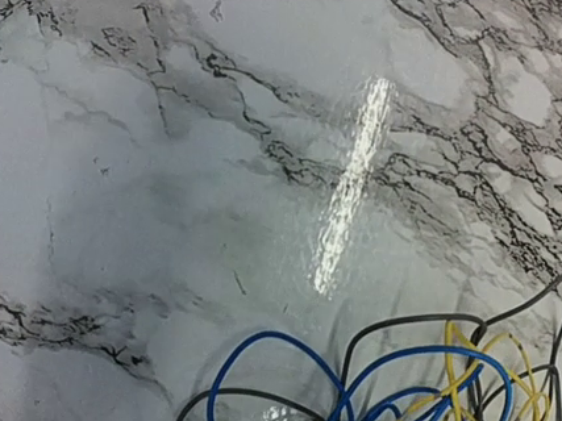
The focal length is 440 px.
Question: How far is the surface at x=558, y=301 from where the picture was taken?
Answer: ~15.1 cm

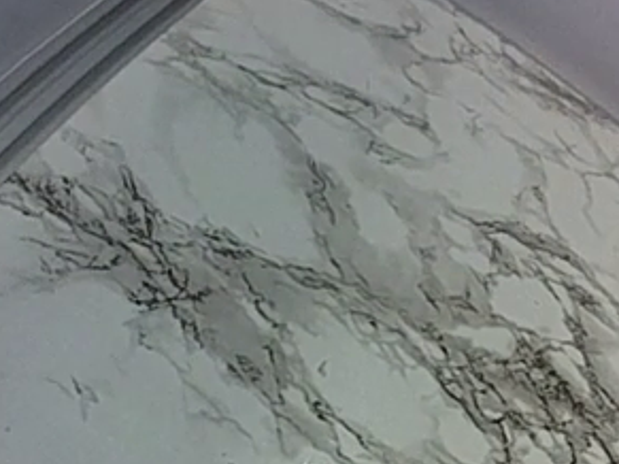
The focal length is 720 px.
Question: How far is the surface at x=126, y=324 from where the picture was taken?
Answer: ~29.9 cm

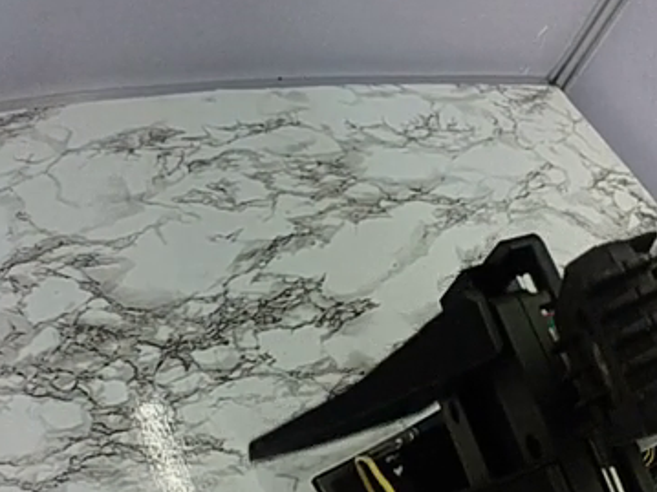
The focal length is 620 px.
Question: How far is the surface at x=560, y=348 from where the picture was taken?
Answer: ~16.2 cm

